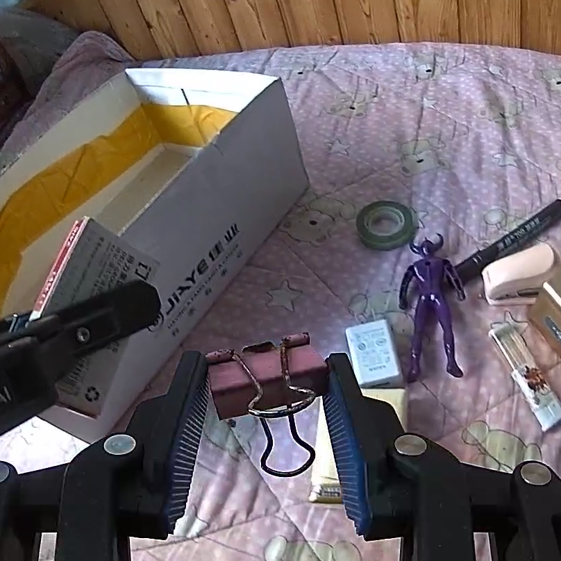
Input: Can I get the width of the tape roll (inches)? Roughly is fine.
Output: 2in
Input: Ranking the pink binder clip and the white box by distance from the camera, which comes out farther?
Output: the white box
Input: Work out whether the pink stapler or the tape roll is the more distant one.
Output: the tape roll
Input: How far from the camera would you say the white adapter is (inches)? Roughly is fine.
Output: 10in
